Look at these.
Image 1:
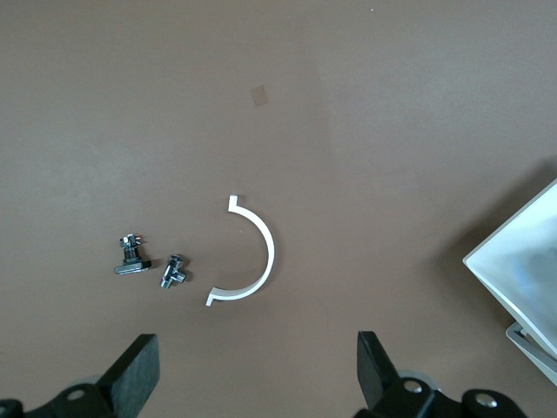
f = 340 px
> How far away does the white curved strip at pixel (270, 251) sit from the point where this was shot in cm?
56.4
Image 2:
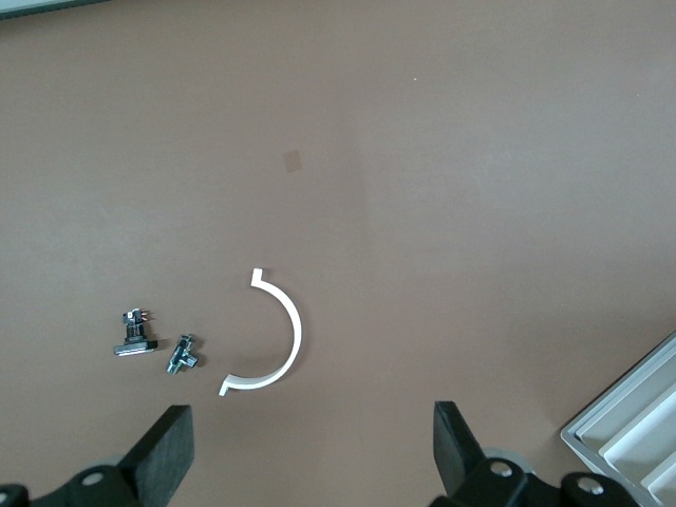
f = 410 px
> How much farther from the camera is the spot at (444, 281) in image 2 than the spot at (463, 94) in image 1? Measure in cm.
8.5
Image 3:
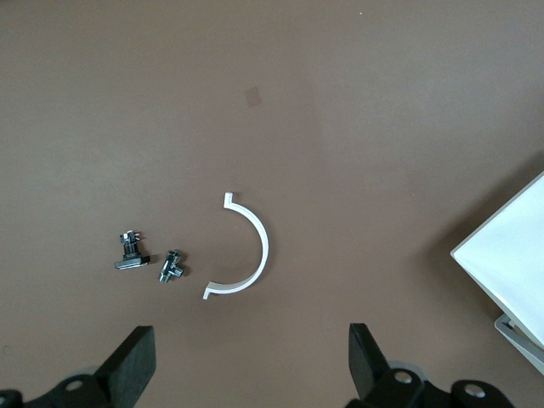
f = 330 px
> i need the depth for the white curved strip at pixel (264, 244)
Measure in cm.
56.9
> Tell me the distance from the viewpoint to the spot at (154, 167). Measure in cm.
57.7
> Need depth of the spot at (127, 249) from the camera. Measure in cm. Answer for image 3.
58.7
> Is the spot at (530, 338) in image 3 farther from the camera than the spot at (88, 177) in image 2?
No.
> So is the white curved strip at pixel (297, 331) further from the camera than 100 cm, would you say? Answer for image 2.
No.
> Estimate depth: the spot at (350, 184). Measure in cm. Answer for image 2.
60.2
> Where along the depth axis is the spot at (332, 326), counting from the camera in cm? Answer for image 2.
61.0
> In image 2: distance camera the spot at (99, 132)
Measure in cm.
60.9
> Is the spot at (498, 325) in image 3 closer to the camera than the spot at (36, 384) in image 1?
Yes.
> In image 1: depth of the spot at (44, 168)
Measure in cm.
58.1
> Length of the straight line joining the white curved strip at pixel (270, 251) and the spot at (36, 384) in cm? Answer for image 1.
52.7
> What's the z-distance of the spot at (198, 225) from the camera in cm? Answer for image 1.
57.7
